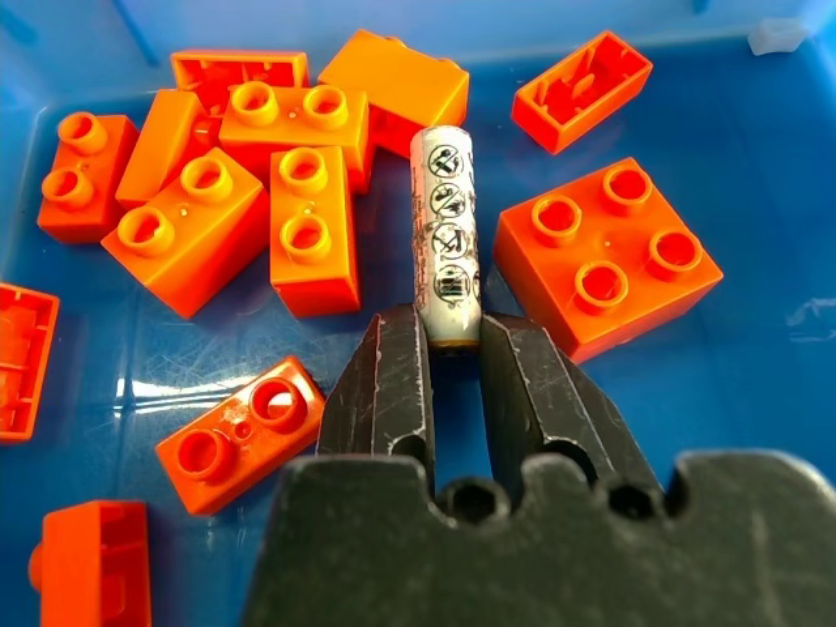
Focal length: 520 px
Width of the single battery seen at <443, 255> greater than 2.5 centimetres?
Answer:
no
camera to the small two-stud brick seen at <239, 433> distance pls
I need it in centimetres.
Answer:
About 9.5 centimetres from the camera.
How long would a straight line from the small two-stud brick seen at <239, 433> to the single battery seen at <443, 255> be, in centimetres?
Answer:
Looks like 5.2 centimetres.
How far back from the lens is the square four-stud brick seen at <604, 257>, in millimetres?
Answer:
Roughly 95 millimetres from the viewpoint.
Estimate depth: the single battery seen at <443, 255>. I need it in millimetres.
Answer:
It's about 105 millimetres away.
